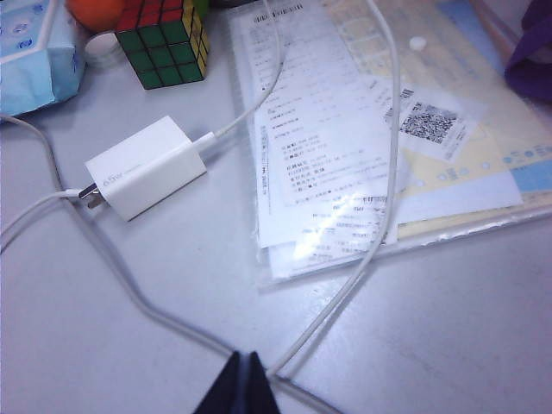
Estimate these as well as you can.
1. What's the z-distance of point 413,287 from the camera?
210 mm.
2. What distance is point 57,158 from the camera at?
336 mm.
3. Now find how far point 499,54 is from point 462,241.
156 mm.
